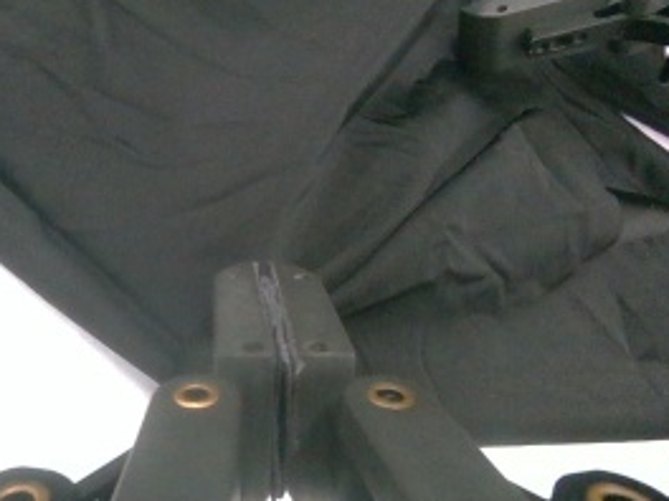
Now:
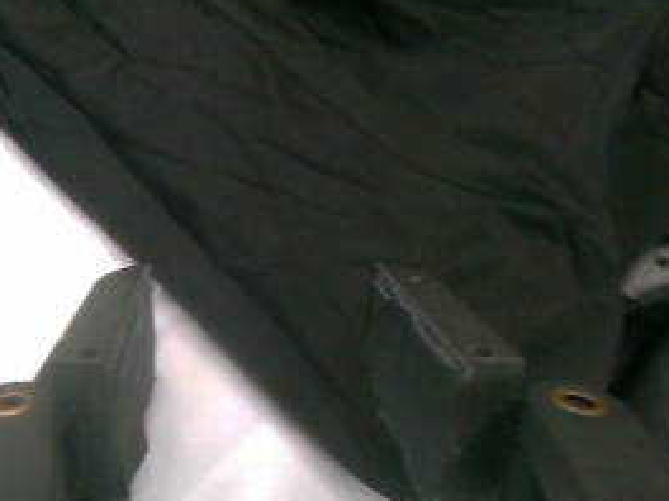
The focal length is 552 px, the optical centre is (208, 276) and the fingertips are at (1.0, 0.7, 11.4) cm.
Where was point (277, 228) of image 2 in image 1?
[119, 185]
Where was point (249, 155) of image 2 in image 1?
[77, 105]
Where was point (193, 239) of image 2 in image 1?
[20, 198]
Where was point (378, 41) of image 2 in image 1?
out of view
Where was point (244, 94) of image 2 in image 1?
[69, 35]
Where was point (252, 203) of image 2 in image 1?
[83, 158]
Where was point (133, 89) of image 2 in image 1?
out of view
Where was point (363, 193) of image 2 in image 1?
[214, 143]
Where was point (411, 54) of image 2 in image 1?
out of view
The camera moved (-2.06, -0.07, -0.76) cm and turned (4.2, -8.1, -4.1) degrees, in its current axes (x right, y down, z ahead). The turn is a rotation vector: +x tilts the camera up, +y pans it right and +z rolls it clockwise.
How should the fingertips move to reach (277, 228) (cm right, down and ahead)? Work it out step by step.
Match in image 1: (119, 185)
Lens distortion: small
Corrected for the turn = (119, 185) rotated by (-4.2, 8.1, 4.1) degrees = (203, 224)
Disparity in x = 203 - 277 = -74 px
Pixels from centre = 203 - 208 = -5 px
Depth = (focal length * move right - pixels from centre * move ahead) / disparity = (552 * (-2.06) - (-5) * (-0.76)) / (-74) = (-1137.12 - 3.8) / (-74) = -1140.92 / (-74) = 15.4 cm
Right of the camera = (x - centre x) * depth / focal length = (277 - 208) * 15.4 / 552 = 1.9 cm
Down from the camera = (y - centre y) * depth / focal length = (228 - 276) * 15.4 / 552 = -1.3 cm
From the fingertips = (right, down, depth) - fingertips = (1.9, -1.3, 15.4) - (1.0, 0.7, 11.4) = (0.9, -2.0, 4.0) cm
Would the fingertips close on that exact spot? no
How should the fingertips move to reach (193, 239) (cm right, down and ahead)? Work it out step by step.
Match in image 1: (20, 198)
Lens distortion: small
Corrected for the turn = (20, 198) rotated by (-4.2, 8.1, 4.1) degrees = (109, 231)
Disparity in x = 109 - 193 = -84 px
Pixels from centre = 109 - 208 = -99 px
Depth = (focal length * move right - pixels from centre * move ahead) / disparity = (552 * (-2.06) - (-99) * (-0.76)) / (-84) = (-1137.12 - 75.24) / (-84) = -1212.36 / (-84) = 14.4 cm
Right of the camera = (x - centre x) * depth / focal length = (193 - 208) * 14.4 / 552 = -0.4 cm
Down from the camera = (y - centre y) * depth / focal length = (239 - 276) * 14.4 / 552 = -1.0 cm
From the fingertips = (right, down, depth) - fingertips = (-0.4, -1.0, 14.4) - (1.0, 0.7, 11.4) = (-1.4, -1.7, 3.0) cm
Would the fingertips close on that exact spot? no
